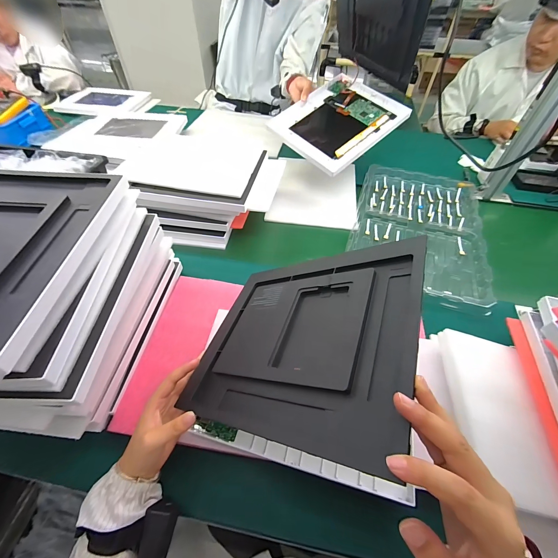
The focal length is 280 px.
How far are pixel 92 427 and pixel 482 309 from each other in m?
0.690

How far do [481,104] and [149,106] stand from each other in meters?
1.353

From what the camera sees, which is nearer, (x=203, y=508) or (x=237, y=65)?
(x=203, y=508)

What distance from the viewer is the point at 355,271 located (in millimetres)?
341

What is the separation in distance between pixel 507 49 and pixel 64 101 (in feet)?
5.523

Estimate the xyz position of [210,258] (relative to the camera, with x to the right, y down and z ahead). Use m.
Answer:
(-0.168, -0.050, 0.674)

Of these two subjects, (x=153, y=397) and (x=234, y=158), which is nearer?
(x=153, y=397)

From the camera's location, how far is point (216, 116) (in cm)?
110.6

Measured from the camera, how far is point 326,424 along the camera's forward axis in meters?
0.242

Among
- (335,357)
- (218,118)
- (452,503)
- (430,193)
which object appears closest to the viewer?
(452,503)

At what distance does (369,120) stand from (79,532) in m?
0.946

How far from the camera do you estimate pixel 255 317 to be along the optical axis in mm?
403

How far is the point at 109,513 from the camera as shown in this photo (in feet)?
1.013

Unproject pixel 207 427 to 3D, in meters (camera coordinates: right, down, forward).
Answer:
(-0.101, 0.209, 0.389)

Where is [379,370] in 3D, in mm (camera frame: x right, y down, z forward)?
(91, 82, 248)

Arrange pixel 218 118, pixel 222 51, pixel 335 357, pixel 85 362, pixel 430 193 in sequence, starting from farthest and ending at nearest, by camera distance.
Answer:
pixel 218 118
pixel 222 51
pixel 430 193
pixel 85 362
pixel 335 357

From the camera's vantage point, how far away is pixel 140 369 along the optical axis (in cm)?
45.7

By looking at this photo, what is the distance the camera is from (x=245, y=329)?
39.5cm

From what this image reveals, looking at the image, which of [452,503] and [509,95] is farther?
[509,95]

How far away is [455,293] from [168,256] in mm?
607

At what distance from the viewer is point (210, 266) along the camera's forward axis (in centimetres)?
67.8

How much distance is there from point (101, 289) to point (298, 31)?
1023 mm

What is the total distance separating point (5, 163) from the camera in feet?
2.069
